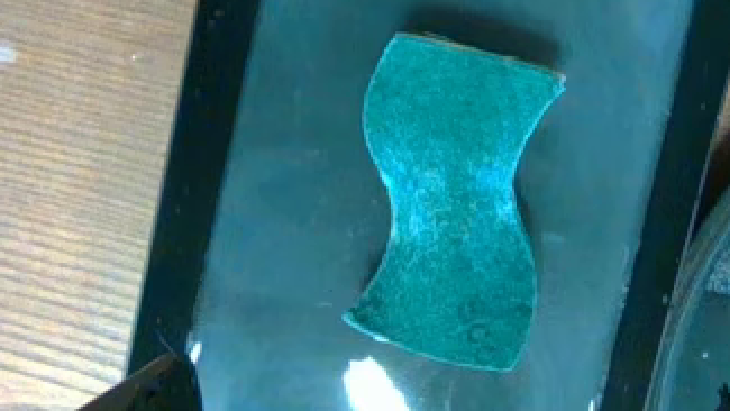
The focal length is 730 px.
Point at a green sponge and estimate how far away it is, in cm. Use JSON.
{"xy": [454, 232], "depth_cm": 27.0}
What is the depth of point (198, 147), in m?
0.273
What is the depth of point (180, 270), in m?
0.281
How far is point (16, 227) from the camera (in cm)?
30.6
